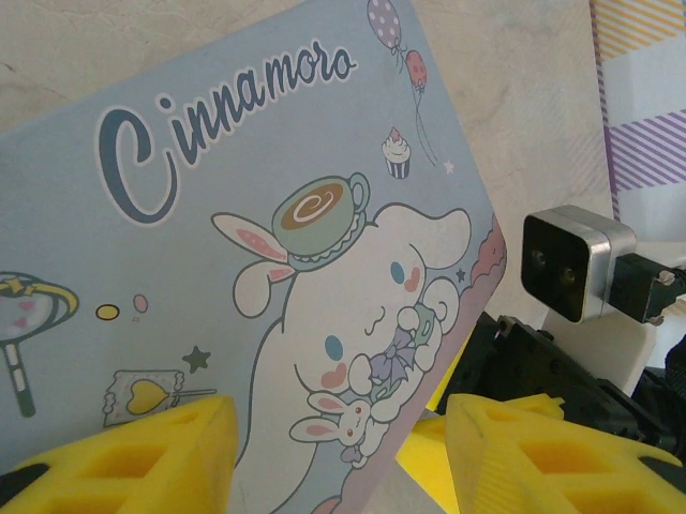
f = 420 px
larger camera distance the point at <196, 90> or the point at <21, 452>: the point at <196, 90>
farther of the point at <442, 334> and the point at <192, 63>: the point at <442, 334>
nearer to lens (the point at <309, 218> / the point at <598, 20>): the point at <309, 218>
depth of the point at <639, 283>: 16 centimetres
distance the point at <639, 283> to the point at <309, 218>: 13 centimetres
